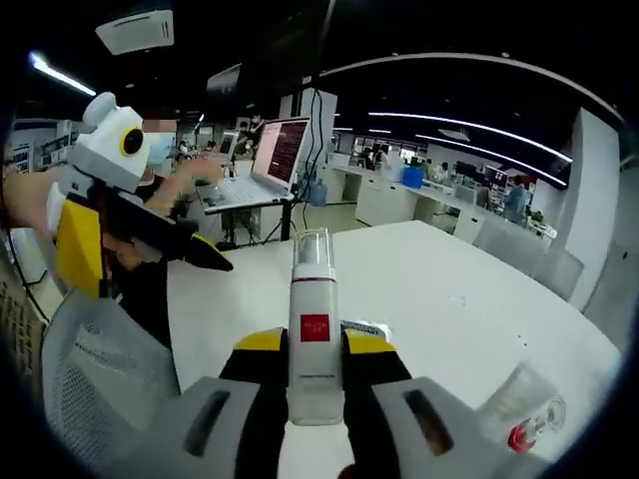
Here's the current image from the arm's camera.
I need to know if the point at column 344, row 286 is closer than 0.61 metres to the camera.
yes
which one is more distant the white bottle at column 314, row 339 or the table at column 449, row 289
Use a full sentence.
Comparing the white bottle at column 314, row 339 with the table at column 449, row 289, the object at greater depth is the table.
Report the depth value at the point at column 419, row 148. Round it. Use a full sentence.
The depth at the point at column 419, row 148 is 4.86 metres.
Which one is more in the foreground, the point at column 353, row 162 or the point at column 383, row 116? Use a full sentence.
Of the point at column 353, row 162 and the point at column 383, row 116, the camera is closer to the point at column 353, row 162.
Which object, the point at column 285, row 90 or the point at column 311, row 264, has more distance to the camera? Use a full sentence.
For the point at column 285, row 90 versus the point at column 311, row 264, the deeper object is the point at column 285, row 90.
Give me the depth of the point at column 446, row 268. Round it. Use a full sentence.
The point at column 446, row 268 appears at a camera distance of 0.58 metres.
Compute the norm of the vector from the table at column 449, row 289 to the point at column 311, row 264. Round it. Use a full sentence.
The distance separating the table at column 449, row 289 and the point at column 311, row 264 is roughly 0.52 metres.
